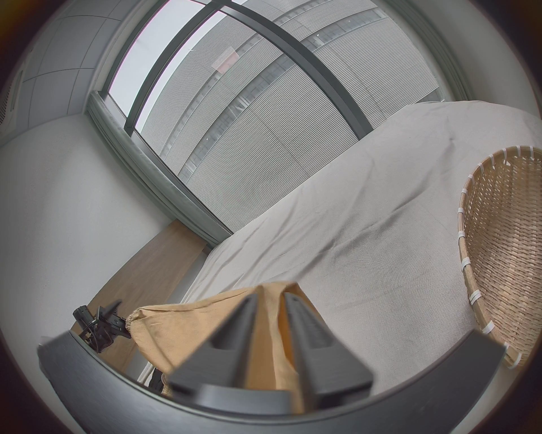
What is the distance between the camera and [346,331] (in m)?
0.171

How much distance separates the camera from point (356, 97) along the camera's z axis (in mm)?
685

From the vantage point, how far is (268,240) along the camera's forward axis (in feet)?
2.094

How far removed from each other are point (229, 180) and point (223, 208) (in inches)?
10.74

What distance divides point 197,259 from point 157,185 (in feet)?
2.477

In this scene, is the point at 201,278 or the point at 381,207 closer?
the point at 381,207

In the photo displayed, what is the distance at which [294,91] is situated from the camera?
0.811m

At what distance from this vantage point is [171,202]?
3.823ft

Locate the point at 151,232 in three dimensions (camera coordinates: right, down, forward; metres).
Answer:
(-1.029, 0.129, 1.045)

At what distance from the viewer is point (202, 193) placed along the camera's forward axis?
4.254 feet

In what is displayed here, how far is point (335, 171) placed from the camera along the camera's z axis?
67.5 centimetres

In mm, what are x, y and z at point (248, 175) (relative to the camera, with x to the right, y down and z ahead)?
(-178, -346, 1150)

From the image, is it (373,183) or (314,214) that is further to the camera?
(314,214)

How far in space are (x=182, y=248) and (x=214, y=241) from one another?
0.306 meters

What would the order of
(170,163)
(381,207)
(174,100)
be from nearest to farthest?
1. (381,207)
2. (174,100)
3. (170,163)

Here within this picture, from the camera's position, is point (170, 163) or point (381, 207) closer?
point (381, 207)

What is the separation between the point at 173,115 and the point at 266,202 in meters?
1.154

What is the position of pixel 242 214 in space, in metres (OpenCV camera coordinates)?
(-0.256, -0.034, 1.314)

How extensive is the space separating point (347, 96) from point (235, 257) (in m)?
1.164

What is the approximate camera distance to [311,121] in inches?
35.25

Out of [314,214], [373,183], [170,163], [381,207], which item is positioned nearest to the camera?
[381,207]

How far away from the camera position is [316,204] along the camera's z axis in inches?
22.27

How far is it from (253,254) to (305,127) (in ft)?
2.998
